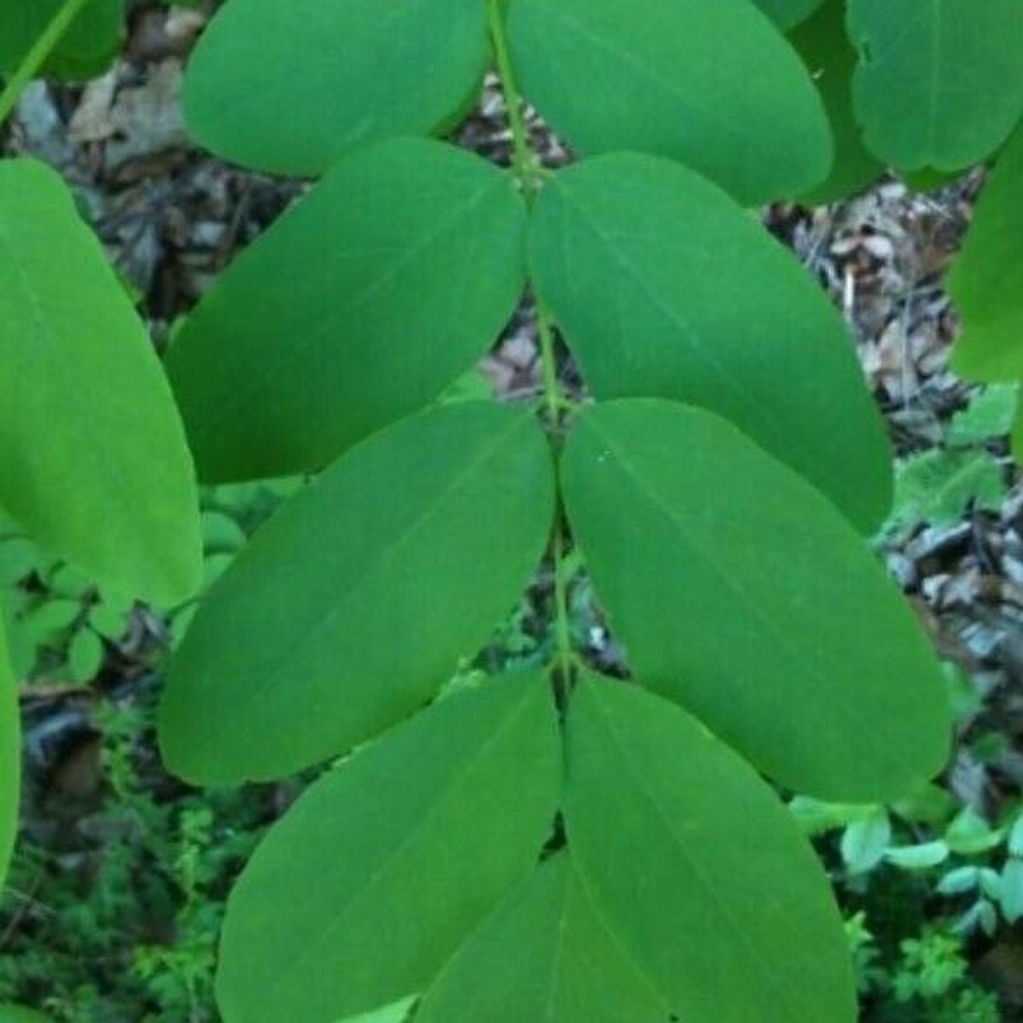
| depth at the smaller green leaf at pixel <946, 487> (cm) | 99 |
